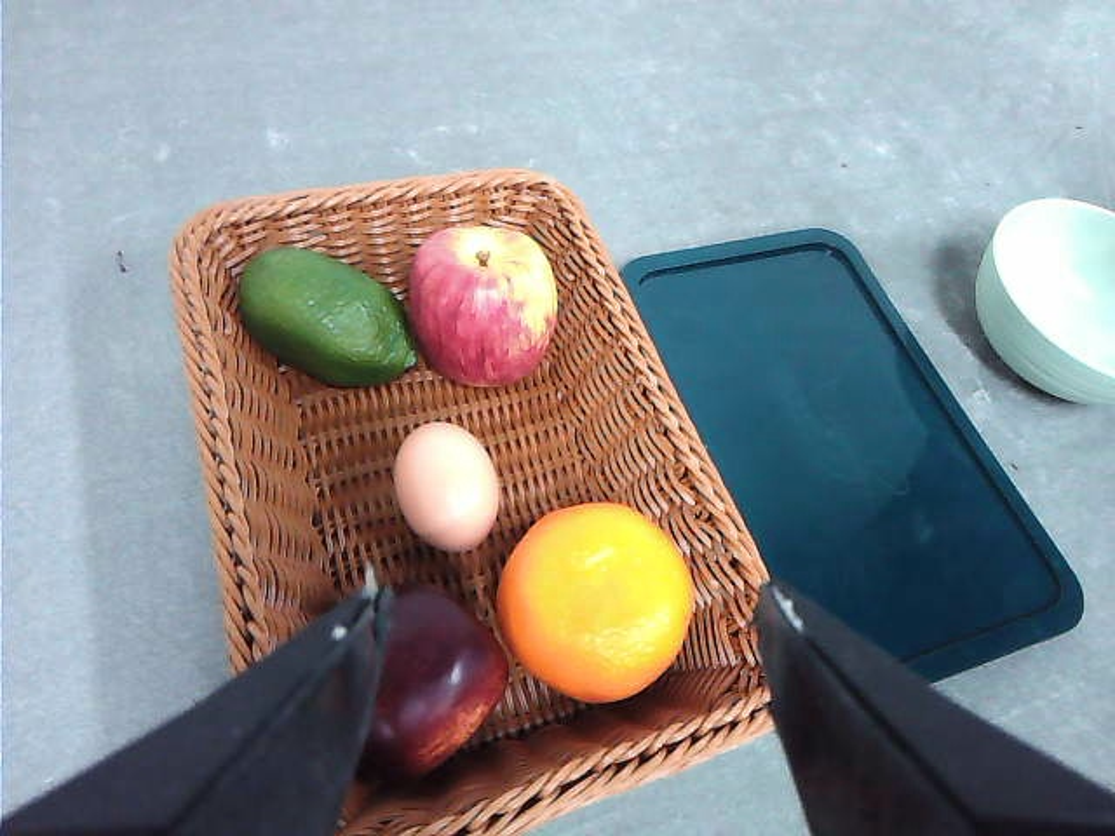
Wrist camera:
[request] Jaw opening for the green fruit at (310, 309)? Report lengths in centimetres. A rough figure will do. Format: JSON
[reply] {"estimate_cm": 5}
[request] Jaw opening for the pale oval egg at (446, 483)? Report lengths in centimetres. A rough figure will do. Format: JSON
[reply] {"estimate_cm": 4}
[request] How far apart, point to point, are the basket at (594, 427) and the green fruit at (310, 309)? Report lengths in centimetres. A rough figure will do. Format: JSON
[reply] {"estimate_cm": 14}
